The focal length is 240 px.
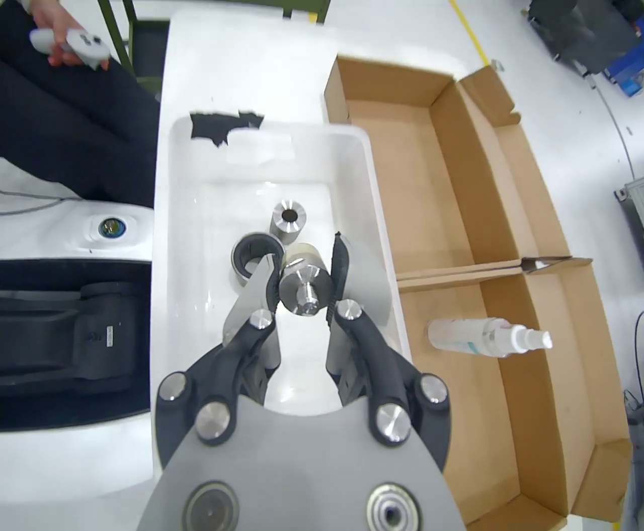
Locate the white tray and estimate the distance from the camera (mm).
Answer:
[371, 191], 244 mm

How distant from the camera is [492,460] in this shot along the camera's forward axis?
0.977ft

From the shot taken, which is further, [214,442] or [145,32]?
[145,32]

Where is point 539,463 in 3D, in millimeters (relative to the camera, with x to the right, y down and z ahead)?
(299, 277, 278)

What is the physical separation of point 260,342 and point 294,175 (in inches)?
10.75

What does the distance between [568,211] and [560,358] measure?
6.184 ft

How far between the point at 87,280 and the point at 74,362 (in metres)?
0.17

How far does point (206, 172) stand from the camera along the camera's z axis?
0.953 feet

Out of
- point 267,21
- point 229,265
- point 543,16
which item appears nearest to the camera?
point 229,265

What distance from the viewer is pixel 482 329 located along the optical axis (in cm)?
24.2

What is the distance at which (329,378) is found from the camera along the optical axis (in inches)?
11.09

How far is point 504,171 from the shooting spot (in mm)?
446

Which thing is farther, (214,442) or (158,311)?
(158,311)

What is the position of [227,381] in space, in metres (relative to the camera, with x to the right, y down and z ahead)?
(-0.025, 0.035, 0.066)

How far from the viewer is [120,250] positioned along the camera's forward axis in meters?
0.46

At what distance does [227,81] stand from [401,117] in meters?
0.29

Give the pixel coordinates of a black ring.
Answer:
(246, 254)

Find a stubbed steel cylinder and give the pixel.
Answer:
[304, 294]

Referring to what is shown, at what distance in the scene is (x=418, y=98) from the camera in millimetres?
408

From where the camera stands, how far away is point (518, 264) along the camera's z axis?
0.30 meters
